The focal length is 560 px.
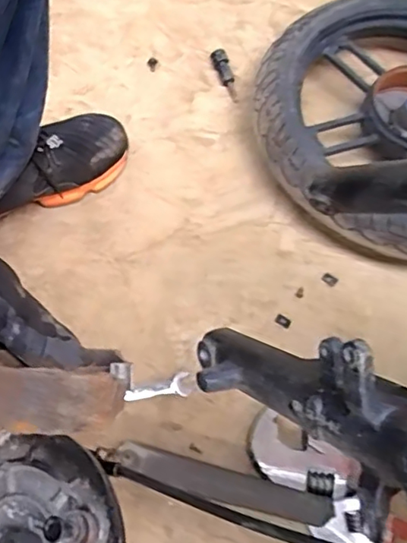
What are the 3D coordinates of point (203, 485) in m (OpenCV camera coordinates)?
(-0.006, 0.207, 0.561)

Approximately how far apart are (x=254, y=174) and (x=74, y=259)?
26.0 centimetres

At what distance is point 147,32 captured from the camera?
0.798 m

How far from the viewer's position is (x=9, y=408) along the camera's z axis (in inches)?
8.80

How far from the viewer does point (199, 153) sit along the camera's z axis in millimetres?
740

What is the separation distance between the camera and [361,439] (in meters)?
0.262

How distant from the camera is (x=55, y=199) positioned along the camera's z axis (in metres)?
0.643

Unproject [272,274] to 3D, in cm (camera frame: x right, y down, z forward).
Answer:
(7.3, 0.2, 68.6)

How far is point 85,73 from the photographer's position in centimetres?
75.5

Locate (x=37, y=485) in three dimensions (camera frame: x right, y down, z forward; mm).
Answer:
(-95, 120, 307)

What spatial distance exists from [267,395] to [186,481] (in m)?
0.276

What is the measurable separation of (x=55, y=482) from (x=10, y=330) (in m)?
0.088

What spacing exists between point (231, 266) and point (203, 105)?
9.37 inches

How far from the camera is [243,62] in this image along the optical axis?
31.63 inches

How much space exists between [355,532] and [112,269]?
0.360 metres

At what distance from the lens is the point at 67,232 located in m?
0.667

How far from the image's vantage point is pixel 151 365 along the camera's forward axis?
2.058 feet
